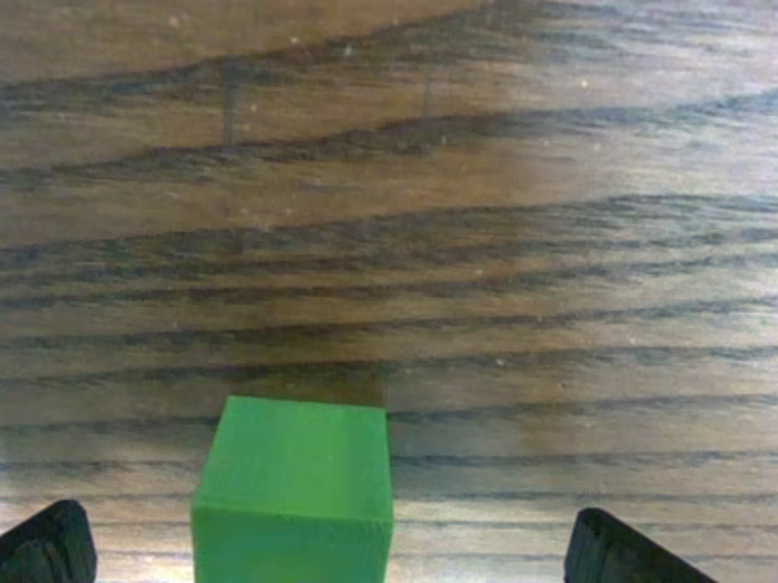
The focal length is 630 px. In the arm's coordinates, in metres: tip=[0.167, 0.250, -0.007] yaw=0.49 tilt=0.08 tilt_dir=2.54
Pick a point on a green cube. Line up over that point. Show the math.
Green cube: pixel (292, 524)
Where the gripper would land: (326, 540)
Gap right in the picture: about -0.004 m
Gap up in the picture: about 0.016 m
Picture right, in the arm's axes = (cos(yaw), sin(yaw)) = (cos(0.49), sin(0.49)) = (0.882, 0.471)
Picture up, in the arm's axes = (-sin(yaw), cos(yaw)) = (-0.471, 0.882)
Move = gap right * picture right + gap up * picture up = -0.004 * (0.882, 0.471) + 0.016 * (-0.471, 0.882) = (-0.011, 0.012) m
New position = tip + move = (0.167, 0.250) + (-0.011, 0.012) = (0.156, 0.262) m
Distance to move = sqrt((-0.011)^2 + 0.012^2) = 0.016 m
Already lined up (within 0.02 m)? 0.016 < 0.02, so yes
